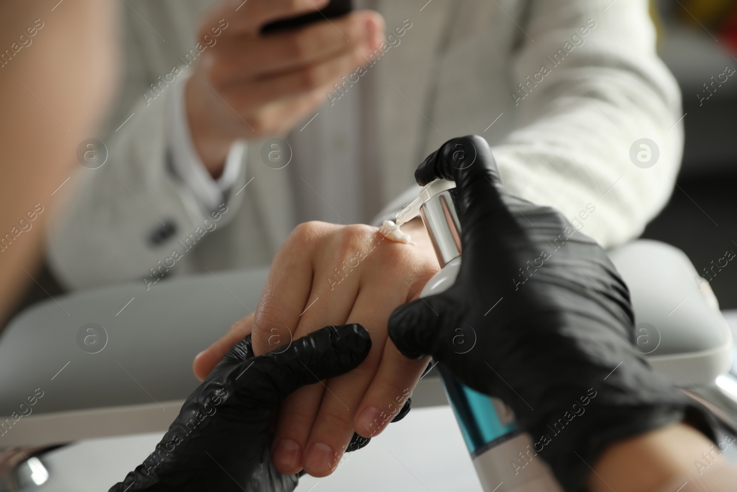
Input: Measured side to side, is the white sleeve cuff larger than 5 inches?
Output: no
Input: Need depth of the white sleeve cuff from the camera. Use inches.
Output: 21.4 inches
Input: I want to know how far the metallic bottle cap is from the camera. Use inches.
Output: 9.2 inches
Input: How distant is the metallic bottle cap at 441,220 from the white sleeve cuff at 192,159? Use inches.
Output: 14.1 inches
